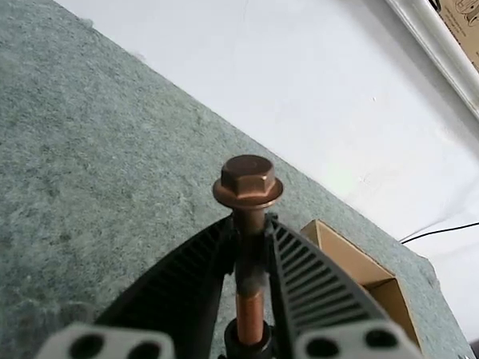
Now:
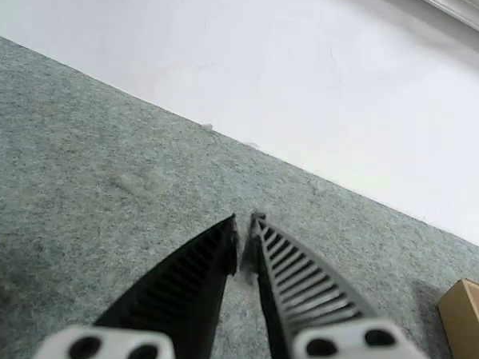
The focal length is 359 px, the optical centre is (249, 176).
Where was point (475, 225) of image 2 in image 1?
[335, 176]
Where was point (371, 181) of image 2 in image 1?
[256, 121]
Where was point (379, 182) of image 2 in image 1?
[263, 124]
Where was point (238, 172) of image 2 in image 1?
[118, 82]
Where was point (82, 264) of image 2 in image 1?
out of view
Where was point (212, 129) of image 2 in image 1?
[92, 26]
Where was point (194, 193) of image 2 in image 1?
[57, 95]
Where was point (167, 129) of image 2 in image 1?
[31, 11]
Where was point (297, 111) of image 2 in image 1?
[194, 30]
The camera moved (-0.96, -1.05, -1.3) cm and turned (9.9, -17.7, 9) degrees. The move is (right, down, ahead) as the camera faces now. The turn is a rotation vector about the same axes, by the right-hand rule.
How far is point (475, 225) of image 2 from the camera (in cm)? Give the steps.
In image 1: (335, 176)
Lens distortion: small
Corrected for the turn = (335, 176) rotated by (-9.9, 17.7, -9) degrees = (472, 218)
Disparity in y = 218 - 225 = -7 px, too small to triangulate
Estimated depth ≈ 52.4 cm
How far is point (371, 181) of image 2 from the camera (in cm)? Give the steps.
In image 1: (256, 121)
Lens distortion: small
Corrected for the turn = (256, 121) rotated by (-9.9, 17.7, -9) degrees = (366, 173)
Disparity in y = 173 - 181 = -8 px, too small to triangulate
Estimated depth ≈ 49.5 cm
